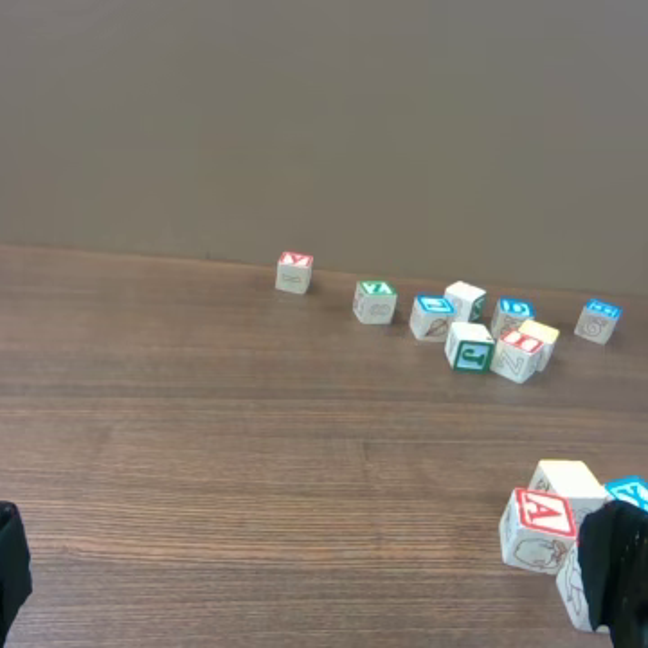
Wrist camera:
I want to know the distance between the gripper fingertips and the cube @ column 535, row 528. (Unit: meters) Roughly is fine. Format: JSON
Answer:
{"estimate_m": 0.24}
